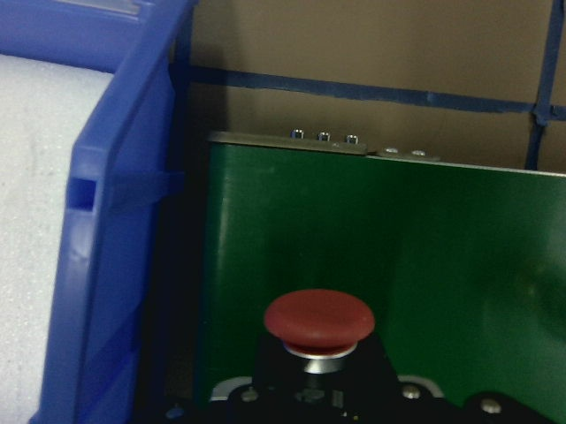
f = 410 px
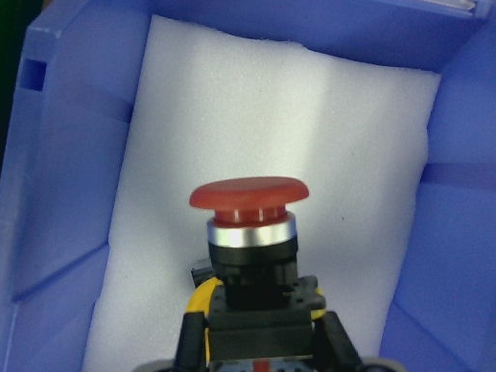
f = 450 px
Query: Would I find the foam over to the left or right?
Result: Right.
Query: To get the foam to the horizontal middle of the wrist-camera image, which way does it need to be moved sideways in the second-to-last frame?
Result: Right.
